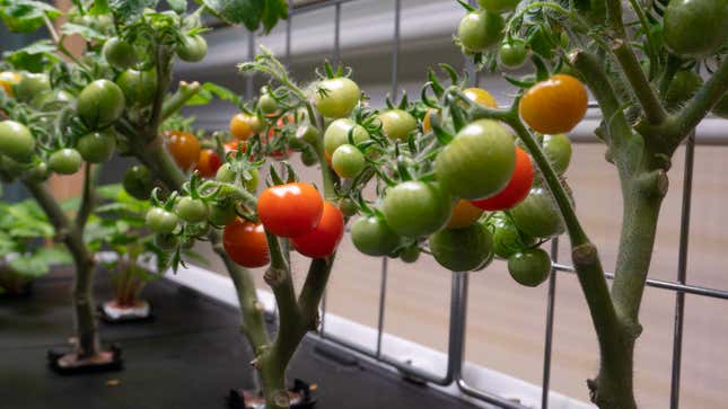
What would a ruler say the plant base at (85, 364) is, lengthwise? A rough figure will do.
5 centimeters.
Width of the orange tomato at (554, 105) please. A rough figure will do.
2 centimeters.
